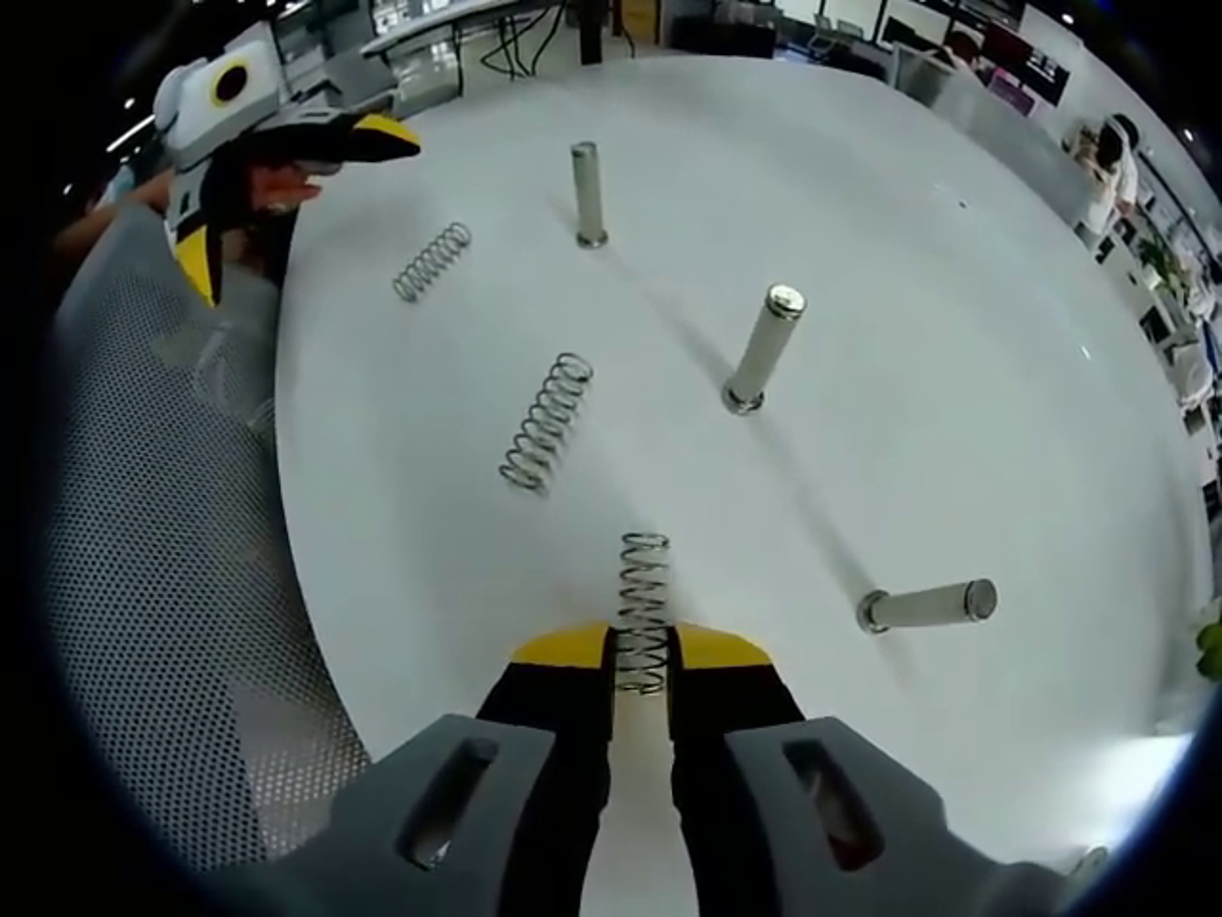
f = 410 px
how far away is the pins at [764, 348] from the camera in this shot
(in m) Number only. 0.117
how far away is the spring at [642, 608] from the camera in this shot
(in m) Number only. 0.125
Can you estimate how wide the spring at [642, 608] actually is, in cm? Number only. 1.7
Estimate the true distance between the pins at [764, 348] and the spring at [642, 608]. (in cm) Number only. 9.1
